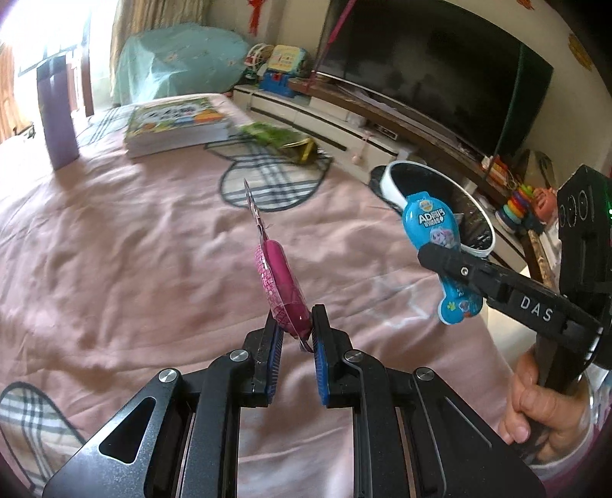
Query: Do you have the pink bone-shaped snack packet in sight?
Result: Yes.
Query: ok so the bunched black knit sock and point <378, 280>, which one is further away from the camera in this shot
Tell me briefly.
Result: I can't tell, because I don't see any bunched black knit sock.
